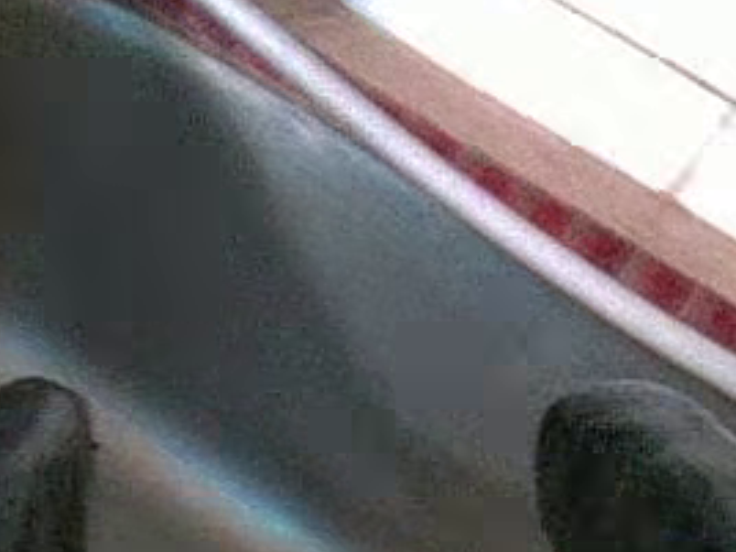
The picture puts point [50, 429] at a depth of 8.5 cm.
The segment joining point [204, 234] and point [149, 218] has a length of 1.9 cm.
The segment joining point [616, 490] and point [193, 157] has a length of 26.6 cm.
Point [193, 157] lies at roughly 33.8 cm from the camera.
The z-distance from the camera to point [149, 218] is 34.8 cm.
The estimated depth of point [204, 234] from the camera is 34.4 cm.
In the real scene, point [50, 429] and point [553, 163] are separated by 29.4 cm, point to point.
